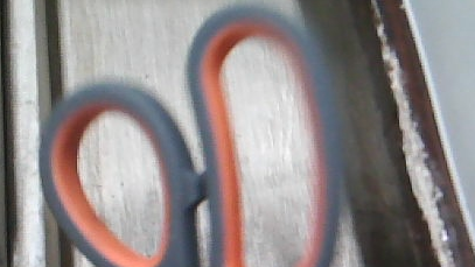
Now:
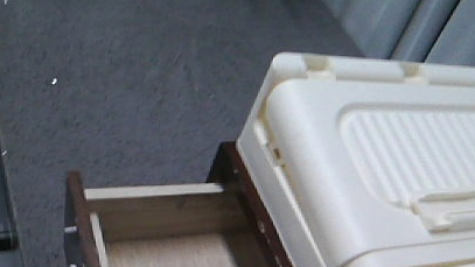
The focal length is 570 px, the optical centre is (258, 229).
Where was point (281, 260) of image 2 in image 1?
[385, 8]
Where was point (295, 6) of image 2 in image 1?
out of view
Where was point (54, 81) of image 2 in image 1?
out of view
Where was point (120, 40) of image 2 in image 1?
out of view
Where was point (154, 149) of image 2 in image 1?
out of view
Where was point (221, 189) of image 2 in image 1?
out of view
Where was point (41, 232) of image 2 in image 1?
out of view
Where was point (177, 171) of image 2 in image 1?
out of view
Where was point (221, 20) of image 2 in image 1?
out of view
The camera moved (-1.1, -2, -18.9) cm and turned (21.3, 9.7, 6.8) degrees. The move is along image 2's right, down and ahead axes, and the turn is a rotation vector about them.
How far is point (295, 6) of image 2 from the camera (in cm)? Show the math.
Match in image 1: out of view, so can't triangulate
Depth by eye ≈ 108.4 cm
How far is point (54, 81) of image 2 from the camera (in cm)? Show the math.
Match in image 1: out of view, so can't triangulate
Depth by eye ≈ 72.3 cm
